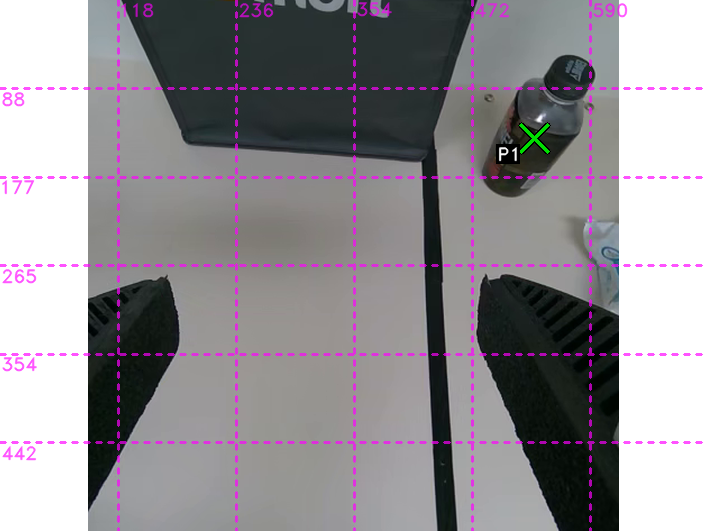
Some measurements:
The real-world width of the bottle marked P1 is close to 7 cm.
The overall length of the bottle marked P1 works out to 16 cm.
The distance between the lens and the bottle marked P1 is 43 cm.
